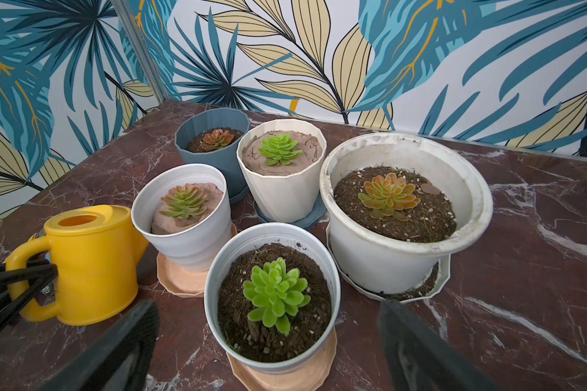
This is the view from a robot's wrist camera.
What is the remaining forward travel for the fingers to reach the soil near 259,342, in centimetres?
about 6.9cm

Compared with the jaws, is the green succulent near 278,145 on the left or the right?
right

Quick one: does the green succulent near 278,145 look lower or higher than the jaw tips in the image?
higher

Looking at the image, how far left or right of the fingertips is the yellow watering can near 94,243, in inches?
left by 8.3in

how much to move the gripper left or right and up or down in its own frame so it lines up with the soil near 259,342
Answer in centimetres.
left by 0.8cm and down by 13.5cm

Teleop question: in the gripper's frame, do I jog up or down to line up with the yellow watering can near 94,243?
down

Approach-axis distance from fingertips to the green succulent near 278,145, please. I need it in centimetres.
about 27.8cm

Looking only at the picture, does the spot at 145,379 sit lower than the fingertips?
yes

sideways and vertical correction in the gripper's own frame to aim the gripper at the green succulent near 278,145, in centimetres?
right by 1.4cm and down by 2.9cm

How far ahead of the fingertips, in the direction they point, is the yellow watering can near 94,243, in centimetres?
about 15.9cm

